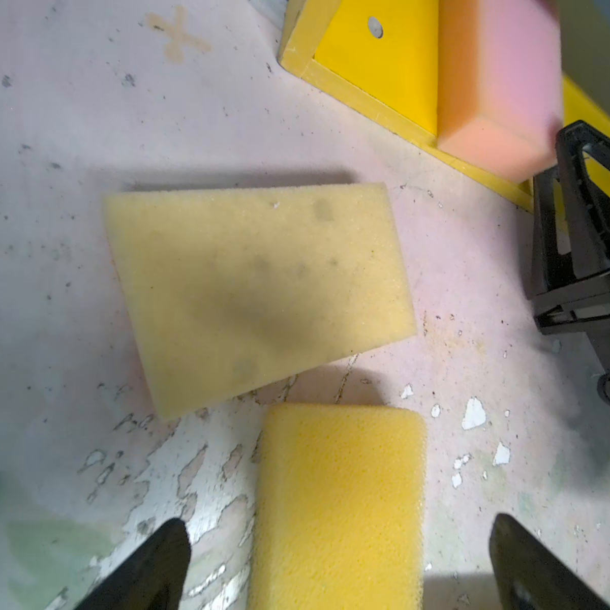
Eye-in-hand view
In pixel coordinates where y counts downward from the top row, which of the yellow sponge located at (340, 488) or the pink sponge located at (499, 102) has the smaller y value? the pink sponge
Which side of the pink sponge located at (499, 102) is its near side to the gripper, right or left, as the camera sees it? left
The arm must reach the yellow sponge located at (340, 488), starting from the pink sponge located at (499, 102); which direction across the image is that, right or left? left
